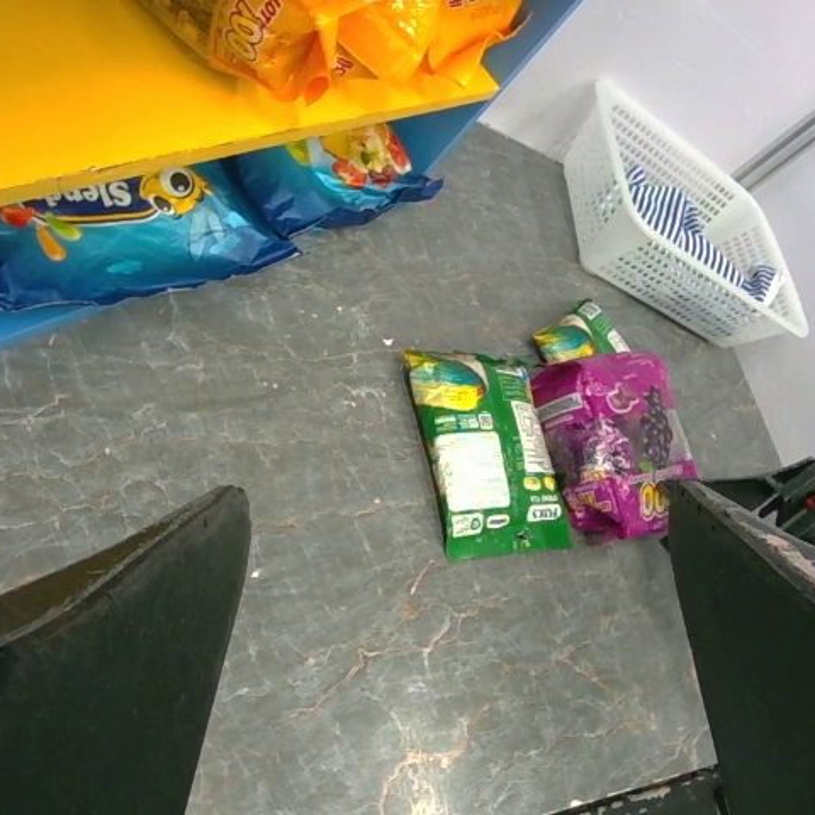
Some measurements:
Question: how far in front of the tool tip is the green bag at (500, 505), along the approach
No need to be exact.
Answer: 21 cm

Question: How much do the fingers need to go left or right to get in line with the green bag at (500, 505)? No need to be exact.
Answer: Right: 3 cm

